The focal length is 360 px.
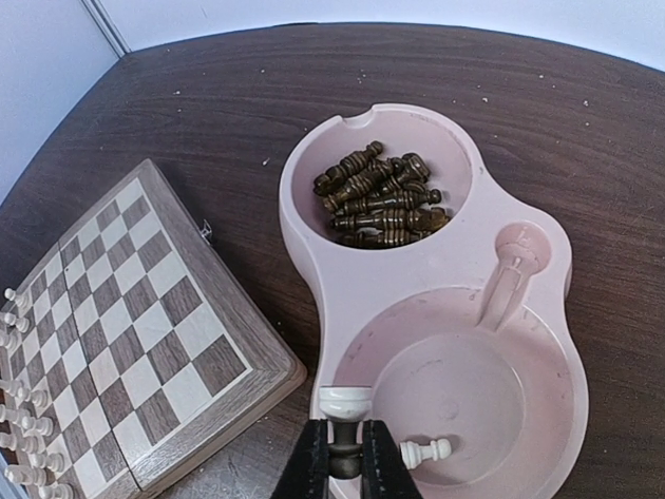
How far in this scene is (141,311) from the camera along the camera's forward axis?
0.248 metres

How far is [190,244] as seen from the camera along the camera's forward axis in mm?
269

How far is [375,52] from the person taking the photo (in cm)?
39.2

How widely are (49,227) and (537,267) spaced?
54.9 centimetres

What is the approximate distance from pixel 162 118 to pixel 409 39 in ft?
1.129

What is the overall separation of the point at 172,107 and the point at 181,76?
0.089m

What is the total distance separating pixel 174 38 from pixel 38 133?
1.200ft

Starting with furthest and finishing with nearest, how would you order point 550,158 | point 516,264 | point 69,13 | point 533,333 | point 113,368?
point 69,13
point 550,158
point 113,368
point 516,264
point 533,333

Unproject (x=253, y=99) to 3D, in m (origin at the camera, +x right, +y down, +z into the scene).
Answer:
(-0.094, -0.177, 0.392)

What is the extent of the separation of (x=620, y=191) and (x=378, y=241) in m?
0.215

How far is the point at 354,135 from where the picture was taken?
0.891ft

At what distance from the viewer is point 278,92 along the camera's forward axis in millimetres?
389

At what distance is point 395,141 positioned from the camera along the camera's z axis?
275mm

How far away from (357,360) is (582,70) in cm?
40.7

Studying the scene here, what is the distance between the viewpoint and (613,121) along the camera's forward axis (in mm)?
266

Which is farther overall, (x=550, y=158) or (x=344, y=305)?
(x=550, y=158)

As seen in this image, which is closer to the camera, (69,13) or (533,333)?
(533,333)

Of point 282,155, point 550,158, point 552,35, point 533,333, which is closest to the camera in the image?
point 533,333

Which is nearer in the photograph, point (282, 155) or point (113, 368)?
point (113, 368)

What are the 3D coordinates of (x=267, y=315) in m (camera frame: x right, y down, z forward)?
(-0.047, 0.048, 0.251)

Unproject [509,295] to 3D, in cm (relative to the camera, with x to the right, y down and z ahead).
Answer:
(9.7, 2.6, 18.0)

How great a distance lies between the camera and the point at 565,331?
0.151 m

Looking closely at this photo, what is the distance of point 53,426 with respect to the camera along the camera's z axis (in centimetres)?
21.3
